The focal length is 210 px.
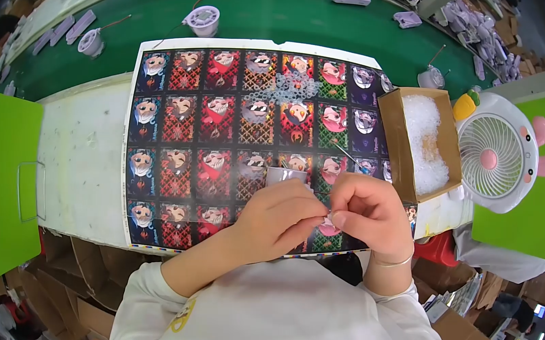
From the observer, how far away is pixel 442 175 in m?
0.335

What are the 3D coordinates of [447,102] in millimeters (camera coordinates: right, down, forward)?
(370, -147, 310)

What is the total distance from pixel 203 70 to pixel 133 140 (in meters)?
0.175

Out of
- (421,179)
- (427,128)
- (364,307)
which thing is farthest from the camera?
(427,128)

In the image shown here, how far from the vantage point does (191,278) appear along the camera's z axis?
0.776 ft

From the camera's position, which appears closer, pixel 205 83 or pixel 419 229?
pixel 205 83

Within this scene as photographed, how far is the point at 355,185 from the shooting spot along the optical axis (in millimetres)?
194

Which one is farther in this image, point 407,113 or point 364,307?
point 407,113

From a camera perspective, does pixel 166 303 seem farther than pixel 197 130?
No

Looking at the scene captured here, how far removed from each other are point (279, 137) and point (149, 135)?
22.5 centimetres

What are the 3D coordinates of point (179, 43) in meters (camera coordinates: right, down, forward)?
(-0.175, -0.238, 0.310)

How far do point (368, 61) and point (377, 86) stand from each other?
0.178ft

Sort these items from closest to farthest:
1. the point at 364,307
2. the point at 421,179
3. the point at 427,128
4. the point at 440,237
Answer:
1. the point at 364,307
2. the point at 421,179
3. the point at 427,128
4. the point at 440,237

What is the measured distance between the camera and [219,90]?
0.330m

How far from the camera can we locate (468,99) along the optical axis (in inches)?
10.21

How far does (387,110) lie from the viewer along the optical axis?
0.336 m

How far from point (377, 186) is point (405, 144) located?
0.175m

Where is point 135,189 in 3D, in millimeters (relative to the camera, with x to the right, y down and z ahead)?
(-240, 34, 307)

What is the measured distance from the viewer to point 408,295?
260 millimetres

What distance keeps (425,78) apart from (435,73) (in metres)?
0.033

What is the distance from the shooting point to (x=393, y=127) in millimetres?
330

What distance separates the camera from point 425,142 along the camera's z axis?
365 millimetres

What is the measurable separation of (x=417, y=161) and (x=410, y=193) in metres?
0.072
